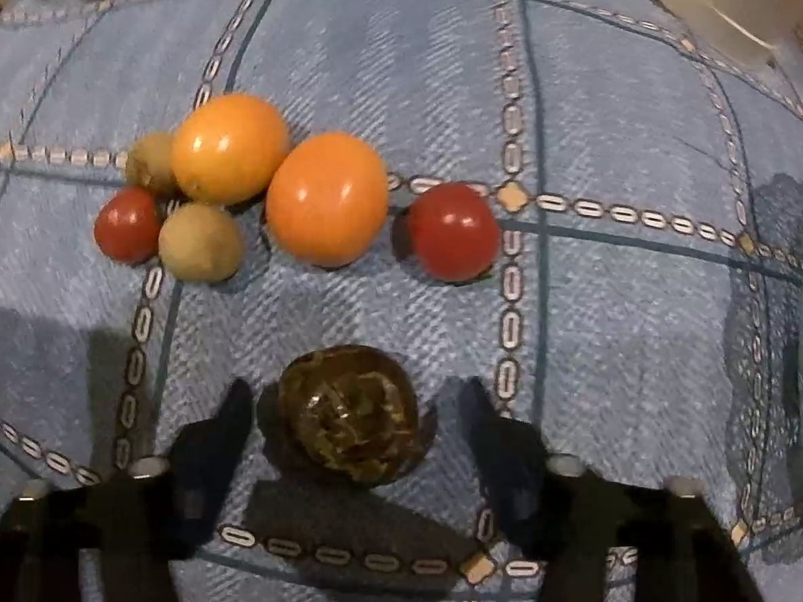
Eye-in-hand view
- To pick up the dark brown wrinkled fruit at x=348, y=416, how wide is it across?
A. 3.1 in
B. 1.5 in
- B.
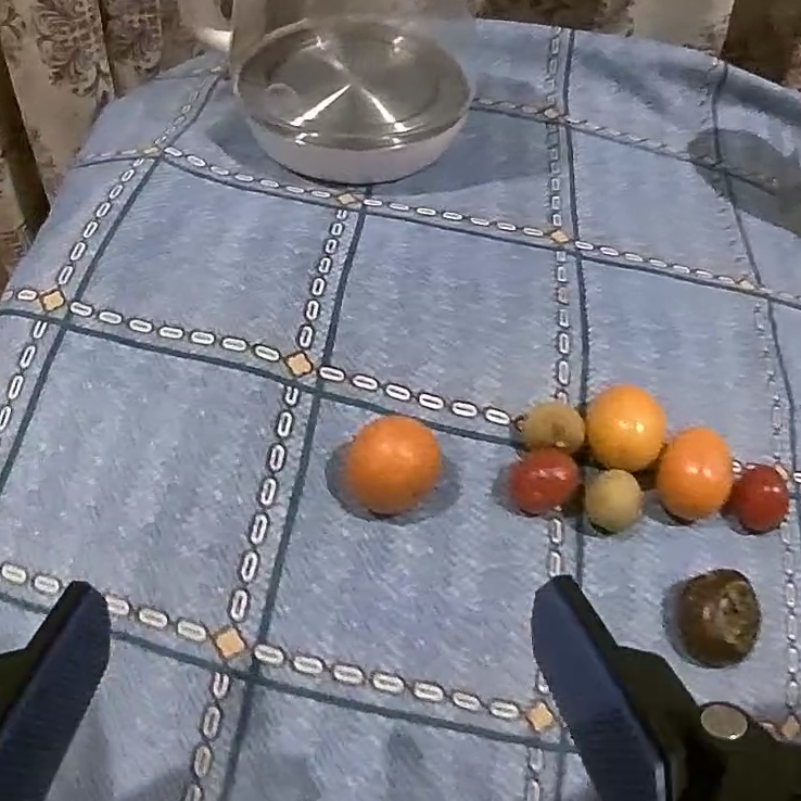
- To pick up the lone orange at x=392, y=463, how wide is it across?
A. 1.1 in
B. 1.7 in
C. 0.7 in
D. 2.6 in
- B.
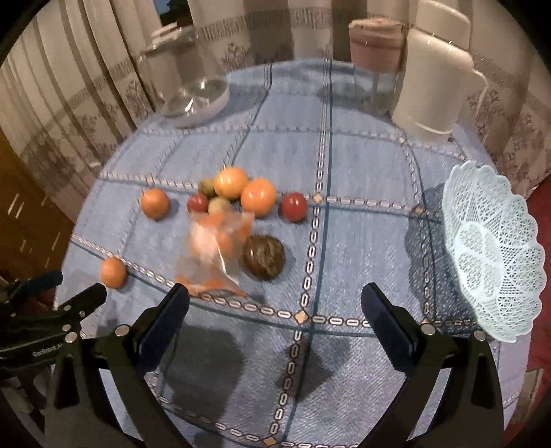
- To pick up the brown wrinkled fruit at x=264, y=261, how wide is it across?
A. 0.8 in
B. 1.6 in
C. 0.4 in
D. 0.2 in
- B.
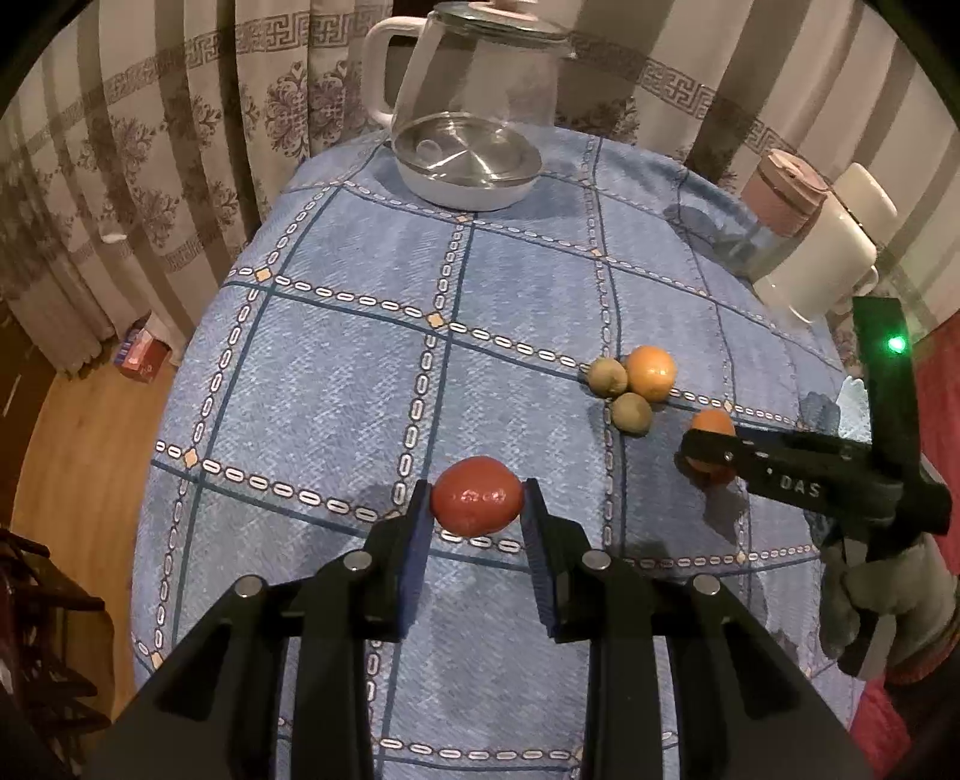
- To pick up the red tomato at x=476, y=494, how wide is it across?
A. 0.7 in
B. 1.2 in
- B.
